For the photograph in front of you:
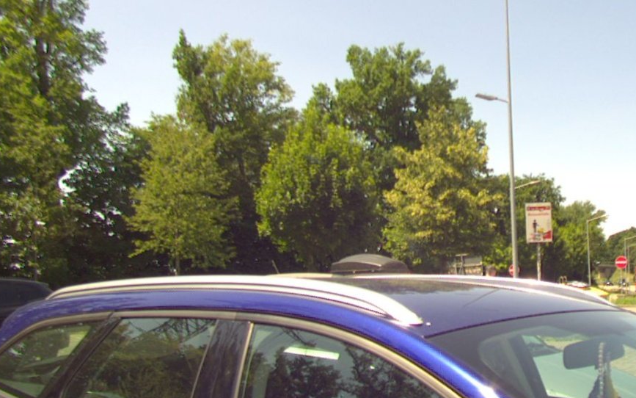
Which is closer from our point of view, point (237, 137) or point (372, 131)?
point (237, 137)

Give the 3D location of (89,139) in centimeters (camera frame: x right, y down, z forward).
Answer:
(-1237, -302, 4252)

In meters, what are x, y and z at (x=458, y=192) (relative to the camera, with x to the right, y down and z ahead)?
(4.55, -0.19, 23.39)

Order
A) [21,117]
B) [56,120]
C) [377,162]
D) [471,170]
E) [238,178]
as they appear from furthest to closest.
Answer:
[377,162], [238,178], [56,120], [21,117], [471,170]

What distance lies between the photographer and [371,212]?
125ft

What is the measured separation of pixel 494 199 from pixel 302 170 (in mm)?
13835

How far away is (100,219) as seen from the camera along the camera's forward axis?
43685 millimetres

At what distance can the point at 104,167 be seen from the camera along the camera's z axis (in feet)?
132

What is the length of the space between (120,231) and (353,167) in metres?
12.8

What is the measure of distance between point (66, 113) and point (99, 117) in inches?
296

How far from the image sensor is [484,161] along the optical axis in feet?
78.3

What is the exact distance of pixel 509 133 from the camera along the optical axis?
2689 centimetres

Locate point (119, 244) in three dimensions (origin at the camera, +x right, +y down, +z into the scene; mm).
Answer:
(-10404, 2418, 40460)

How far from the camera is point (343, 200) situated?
116ft

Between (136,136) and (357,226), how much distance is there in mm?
19228

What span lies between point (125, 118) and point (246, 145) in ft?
24.0

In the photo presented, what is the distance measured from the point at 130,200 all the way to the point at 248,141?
1405 centimetres

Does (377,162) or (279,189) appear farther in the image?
(377,162)

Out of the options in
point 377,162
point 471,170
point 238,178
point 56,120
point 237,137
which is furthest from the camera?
point 377,162

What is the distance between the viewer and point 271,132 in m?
51.8

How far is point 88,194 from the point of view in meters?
40.0

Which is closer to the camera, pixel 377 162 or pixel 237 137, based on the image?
pixel 237 137

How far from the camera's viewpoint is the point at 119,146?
4142 centimetres
